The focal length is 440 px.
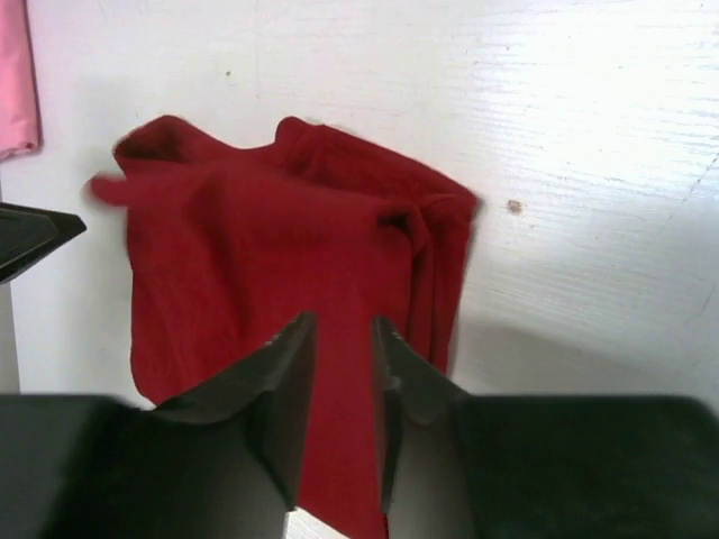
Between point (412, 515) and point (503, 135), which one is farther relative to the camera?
point (503, 135)

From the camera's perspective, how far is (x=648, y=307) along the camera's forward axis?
0.163 metres

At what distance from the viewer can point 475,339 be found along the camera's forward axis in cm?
20.7

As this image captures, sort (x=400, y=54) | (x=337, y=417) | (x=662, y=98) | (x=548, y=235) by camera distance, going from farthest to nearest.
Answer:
(x=337, y=417)
(x=400, y=54)
(x=548, y=235)
(x=662, y=98)

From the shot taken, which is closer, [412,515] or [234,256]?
[412,515]

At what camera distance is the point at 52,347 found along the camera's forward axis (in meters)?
0.581

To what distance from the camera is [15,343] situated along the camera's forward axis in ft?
2.285

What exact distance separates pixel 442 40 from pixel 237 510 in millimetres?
201

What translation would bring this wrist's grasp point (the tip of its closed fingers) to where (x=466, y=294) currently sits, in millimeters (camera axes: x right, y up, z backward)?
(56, 8, -57)

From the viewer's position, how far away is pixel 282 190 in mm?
240

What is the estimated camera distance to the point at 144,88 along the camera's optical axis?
353 millimetres

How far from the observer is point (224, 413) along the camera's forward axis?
0.209 ft

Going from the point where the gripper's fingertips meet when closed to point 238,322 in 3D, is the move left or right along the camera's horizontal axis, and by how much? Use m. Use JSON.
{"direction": "left", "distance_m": 0.073}

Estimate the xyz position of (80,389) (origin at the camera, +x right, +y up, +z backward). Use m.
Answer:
(-0.345, -0.139, -0.537)

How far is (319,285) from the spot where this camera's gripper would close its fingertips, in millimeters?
92

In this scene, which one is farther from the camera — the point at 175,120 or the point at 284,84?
the point at 175,120

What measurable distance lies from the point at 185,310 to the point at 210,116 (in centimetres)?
14.2

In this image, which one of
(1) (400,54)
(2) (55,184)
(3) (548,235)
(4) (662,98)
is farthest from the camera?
(2) (55,184)

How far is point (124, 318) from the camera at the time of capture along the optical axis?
43.0 centimetres

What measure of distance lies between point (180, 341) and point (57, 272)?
0.975ft

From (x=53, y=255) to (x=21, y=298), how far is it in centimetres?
17.2

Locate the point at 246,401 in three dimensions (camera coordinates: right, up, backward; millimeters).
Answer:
(-19, -21, -74)

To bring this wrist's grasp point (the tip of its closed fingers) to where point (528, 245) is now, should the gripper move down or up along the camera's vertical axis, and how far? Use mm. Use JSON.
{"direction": "up", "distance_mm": 30}

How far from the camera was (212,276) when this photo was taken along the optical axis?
11.35 inches

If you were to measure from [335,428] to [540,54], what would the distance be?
209mm

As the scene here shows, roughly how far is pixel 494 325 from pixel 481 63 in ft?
0.377

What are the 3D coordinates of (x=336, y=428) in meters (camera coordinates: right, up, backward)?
(-0.013, -0.086, -0.250)
